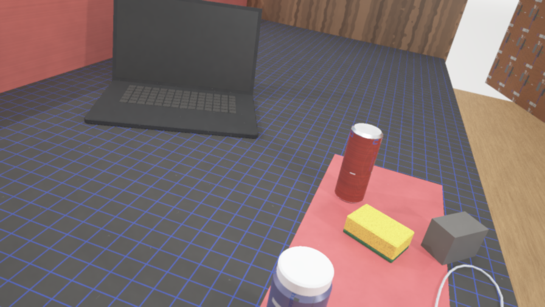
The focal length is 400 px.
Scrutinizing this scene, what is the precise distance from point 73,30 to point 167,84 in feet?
0.911

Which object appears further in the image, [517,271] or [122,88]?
[517,271]

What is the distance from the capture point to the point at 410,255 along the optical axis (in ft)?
1.981

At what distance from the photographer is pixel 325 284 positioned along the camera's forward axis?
380mm

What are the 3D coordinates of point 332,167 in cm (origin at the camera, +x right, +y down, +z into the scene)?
(12.1, 2.8, 81.0)

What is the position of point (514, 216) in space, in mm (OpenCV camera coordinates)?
(1411, 367, 2341)

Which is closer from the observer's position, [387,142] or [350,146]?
[350,146]

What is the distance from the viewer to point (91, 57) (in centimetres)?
112.0

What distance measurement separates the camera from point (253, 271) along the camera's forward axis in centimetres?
52.7

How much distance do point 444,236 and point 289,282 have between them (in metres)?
0.313

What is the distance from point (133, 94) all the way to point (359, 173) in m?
0.576

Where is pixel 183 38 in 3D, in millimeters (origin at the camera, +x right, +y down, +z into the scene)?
(-224, -289, 1006)

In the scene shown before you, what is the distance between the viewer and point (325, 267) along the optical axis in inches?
15.70

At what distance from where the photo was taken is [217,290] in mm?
491

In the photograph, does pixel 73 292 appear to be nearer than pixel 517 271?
Yes

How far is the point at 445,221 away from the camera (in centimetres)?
60.2

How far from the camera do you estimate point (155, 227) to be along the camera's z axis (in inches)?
22.57

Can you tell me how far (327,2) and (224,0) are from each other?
516 mm

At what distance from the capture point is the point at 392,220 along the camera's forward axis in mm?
619

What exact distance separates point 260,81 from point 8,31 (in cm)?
64.0

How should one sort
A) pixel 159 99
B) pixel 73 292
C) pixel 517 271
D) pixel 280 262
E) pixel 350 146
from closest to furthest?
pixel 280 262
pixel 73 292
pixel 350 146
pixel 159 99
pixel 517 271

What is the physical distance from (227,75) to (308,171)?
1.318 ft

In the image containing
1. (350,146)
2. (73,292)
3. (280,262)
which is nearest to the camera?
(280,262)
